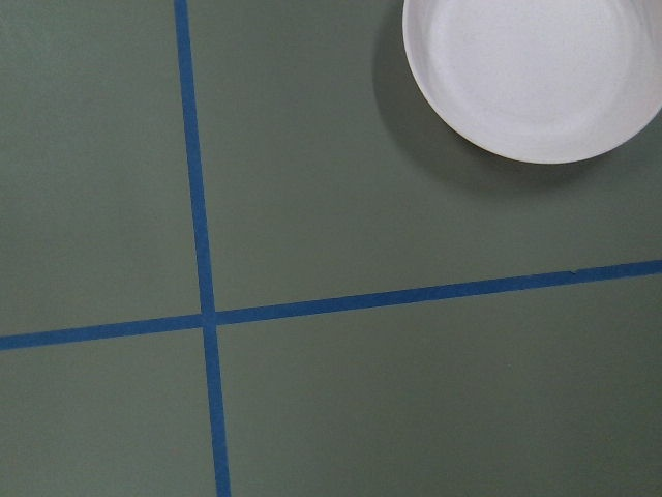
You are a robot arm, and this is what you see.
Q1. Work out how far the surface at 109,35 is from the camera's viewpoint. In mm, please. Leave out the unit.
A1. 365

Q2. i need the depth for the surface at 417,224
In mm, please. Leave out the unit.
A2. 357

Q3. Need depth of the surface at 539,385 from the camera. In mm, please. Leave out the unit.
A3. 350

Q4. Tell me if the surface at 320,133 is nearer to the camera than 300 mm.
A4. No

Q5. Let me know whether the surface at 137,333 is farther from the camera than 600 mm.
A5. No

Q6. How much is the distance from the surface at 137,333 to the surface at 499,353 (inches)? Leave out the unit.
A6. 10.4

